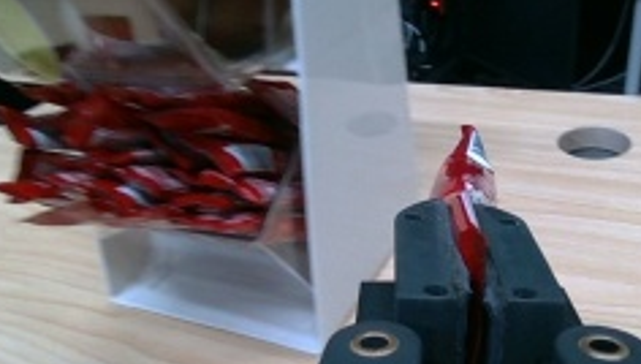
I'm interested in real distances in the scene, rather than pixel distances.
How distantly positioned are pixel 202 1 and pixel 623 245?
0.784 ft

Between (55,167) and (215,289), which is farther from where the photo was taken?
(215,289)

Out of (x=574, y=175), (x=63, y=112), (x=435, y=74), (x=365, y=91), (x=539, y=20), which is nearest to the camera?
(x=63, y=112)

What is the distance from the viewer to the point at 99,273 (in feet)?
1.22

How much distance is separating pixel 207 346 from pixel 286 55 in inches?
5.84

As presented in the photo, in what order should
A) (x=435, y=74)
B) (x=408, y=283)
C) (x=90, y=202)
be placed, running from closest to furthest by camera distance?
(x=408, y=283)
(x=90, y=202)
(x=435, y=74)

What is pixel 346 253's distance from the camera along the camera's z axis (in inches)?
11.19

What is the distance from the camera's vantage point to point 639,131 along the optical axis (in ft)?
1.31

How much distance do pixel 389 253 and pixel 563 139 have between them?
0.587ft

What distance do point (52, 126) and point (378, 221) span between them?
0.505 feet

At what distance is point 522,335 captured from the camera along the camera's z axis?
7.4cm

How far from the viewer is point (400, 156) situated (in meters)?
0.33

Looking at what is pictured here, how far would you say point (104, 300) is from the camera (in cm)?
34.6

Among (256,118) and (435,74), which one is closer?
(256,118)

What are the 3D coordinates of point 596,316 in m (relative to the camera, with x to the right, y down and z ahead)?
(0.129, 0.063, 0.258)

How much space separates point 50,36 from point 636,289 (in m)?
0.27

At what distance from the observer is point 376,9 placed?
0.28 m

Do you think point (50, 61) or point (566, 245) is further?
point (566, 245)

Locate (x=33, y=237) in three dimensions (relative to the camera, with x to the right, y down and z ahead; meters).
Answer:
(-0.189, 0.038, 0.422)

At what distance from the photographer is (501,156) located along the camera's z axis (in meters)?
0.40

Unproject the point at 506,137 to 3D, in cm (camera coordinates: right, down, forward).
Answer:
(13.8, -3.3, 42.5)

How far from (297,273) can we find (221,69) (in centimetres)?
9.7

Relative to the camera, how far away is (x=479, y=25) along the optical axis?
166.2cm
